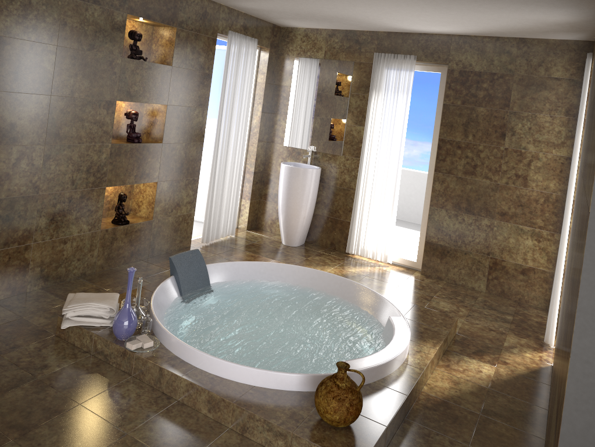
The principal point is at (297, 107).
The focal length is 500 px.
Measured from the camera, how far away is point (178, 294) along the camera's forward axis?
3.67 m

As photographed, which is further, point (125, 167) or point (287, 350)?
point (125, 167)

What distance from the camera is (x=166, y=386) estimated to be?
104 inches

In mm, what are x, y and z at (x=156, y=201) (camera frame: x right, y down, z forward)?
(-1308, 867, 4644)

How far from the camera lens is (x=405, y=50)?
5.41 metres

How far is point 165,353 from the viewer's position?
280 centimetres

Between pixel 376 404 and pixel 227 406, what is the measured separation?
0.76 metres

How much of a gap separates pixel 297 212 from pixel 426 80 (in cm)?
1568

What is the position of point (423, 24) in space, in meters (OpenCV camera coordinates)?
(1.21, -0.80, 4.85)

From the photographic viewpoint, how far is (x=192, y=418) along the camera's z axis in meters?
2.47

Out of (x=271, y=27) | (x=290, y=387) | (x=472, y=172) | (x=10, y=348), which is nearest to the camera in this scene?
(x=290, y=387)

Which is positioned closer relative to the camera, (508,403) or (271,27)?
(508,403)

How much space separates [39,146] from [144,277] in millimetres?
1402

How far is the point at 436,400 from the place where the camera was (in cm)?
290

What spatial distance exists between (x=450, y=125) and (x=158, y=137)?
289 centimetres

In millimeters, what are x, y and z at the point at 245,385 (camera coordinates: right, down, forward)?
(-268, 1429, 2588)

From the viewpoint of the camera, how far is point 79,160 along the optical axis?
3866mm

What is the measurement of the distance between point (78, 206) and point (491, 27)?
382 centimetres

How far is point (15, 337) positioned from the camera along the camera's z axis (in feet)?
9.81

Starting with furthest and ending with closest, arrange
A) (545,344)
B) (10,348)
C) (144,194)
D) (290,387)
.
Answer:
(144,194) > (545,344) > (10,348) > (290,387)

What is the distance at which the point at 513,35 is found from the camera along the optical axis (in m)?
4.82

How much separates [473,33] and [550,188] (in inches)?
64.2

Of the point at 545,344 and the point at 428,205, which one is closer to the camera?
the point at 545,344
